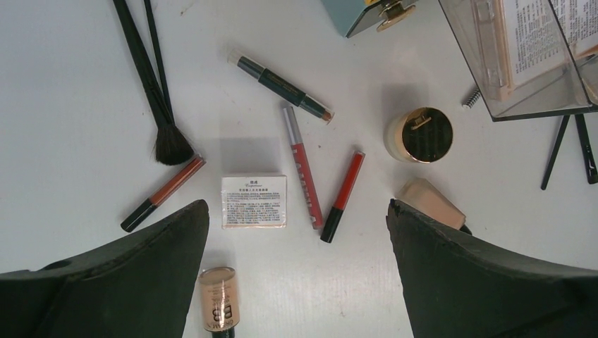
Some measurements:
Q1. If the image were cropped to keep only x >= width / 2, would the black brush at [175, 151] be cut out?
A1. yes

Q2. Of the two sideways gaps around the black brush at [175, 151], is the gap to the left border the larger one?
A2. no

